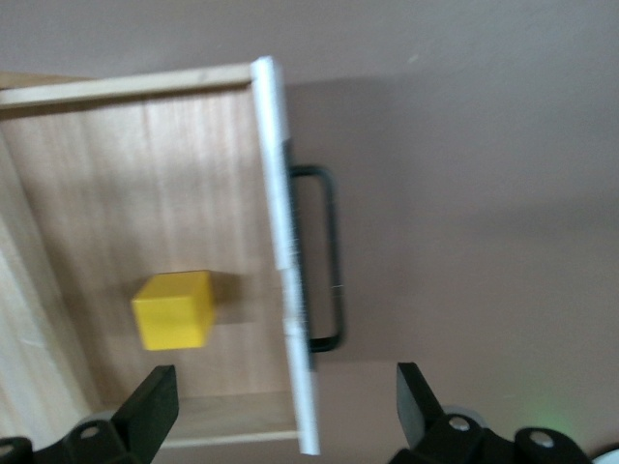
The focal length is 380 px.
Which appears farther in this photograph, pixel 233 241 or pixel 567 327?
pixel 567 327

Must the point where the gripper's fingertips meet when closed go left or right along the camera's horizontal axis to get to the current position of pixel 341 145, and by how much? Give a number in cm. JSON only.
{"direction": "right", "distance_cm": 4.3}

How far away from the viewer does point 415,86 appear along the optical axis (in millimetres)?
374

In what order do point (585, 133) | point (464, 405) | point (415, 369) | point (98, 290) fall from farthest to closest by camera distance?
point (464, 405)
point (585, 133)
point (98, 290)
point (415, 369)

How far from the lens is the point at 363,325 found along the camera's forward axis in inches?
18.69

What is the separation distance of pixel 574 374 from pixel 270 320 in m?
0.403

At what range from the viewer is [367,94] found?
381mm

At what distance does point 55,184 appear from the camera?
0.993ft

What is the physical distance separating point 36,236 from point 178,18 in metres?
0.247

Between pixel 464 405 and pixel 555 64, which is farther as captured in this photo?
pixel 464 405

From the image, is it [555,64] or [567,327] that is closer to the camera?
[555,64]

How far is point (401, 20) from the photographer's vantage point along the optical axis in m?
0.355

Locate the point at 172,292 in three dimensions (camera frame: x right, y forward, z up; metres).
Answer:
(-0.110, 0.295, -0.047)

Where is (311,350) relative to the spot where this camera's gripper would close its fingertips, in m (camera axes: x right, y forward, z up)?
(0.011, 0.163, -0.042)

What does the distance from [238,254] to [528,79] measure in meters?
0.324

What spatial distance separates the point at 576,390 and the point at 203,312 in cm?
48.2

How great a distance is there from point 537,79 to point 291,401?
39.6cm

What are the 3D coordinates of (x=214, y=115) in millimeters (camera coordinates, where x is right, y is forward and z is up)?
(-76, 288, 91)

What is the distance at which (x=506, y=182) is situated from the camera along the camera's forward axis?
0.397 metres

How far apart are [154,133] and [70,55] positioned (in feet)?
0.642

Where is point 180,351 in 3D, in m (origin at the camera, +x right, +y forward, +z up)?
(-0.129, 0.366, -0.116)

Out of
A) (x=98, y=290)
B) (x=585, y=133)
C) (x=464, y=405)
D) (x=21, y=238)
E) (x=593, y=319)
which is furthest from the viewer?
(x=464, y=405)

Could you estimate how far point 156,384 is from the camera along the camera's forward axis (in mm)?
131

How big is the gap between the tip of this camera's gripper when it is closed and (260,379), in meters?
0.235

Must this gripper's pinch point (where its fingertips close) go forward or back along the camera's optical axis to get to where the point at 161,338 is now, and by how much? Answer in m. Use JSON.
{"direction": "forward", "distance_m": 0.134}

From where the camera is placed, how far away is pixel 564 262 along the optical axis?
0.421 meters

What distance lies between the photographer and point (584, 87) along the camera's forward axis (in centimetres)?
35.8
